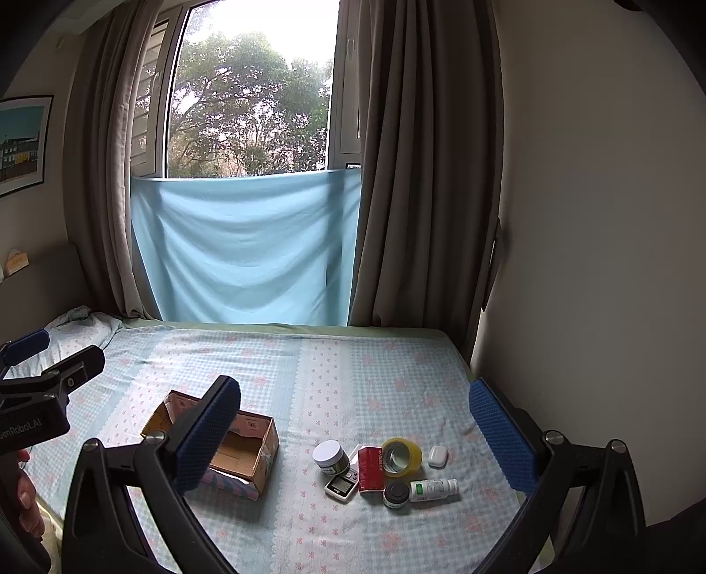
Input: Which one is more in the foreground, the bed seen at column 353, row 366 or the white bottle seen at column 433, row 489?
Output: The white bottle
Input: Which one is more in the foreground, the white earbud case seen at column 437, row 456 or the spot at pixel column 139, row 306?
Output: The white earbud case seen at column 437, row 456
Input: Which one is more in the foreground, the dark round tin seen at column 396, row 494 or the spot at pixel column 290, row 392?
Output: The dark round tin seen at column 396, row 494
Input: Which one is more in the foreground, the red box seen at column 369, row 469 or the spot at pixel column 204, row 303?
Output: The red box seen at column 369, row 469
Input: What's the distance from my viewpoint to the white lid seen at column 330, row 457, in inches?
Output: 20.3 in
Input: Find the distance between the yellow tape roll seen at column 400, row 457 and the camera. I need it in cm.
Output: 54.1 cm
